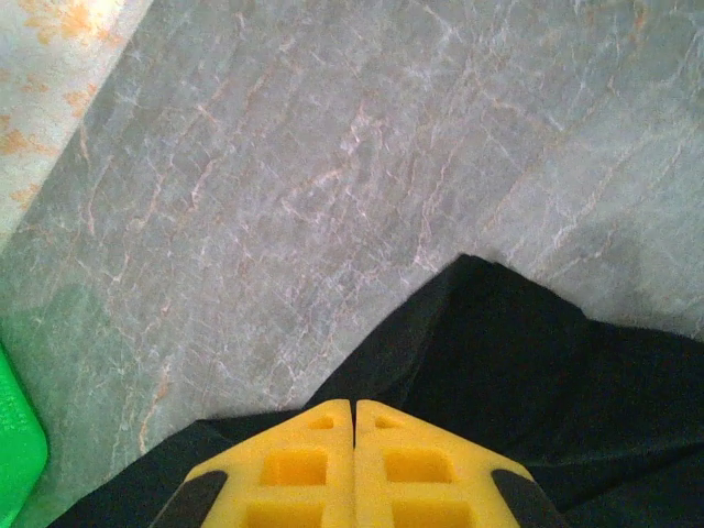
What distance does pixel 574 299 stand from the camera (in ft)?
0.649

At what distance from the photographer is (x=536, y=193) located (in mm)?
204

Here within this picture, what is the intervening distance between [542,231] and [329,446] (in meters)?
0.168

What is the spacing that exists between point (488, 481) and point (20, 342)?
0.553 m

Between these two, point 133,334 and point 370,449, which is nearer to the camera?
point 370,449

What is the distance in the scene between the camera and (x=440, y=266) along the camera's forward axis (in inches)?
9.00

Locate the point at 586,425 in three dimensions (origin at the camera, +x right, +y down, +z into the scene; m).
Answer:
(0.100, 0.072, 0.185)

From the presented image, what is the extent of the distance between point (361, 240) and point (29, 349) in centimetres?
41.4

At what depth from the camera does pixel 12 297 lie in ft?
1.521

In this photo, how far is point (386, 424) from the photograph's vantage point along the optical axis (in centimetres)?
8.1

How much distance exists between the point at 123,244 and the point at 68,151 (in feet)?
0.399

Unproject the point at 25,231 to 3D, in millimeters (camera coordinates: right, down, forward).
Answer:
(-346, -30, 446)

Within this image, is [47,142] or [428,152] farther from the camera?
[47,142]

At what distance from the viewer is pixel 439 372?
0.723 ft

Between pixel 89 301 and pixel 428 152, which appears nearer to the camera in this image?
pixel 428 152

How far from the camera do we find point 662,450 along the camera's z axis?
173 millimetres

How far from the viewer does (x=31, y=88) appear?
0.375 meters
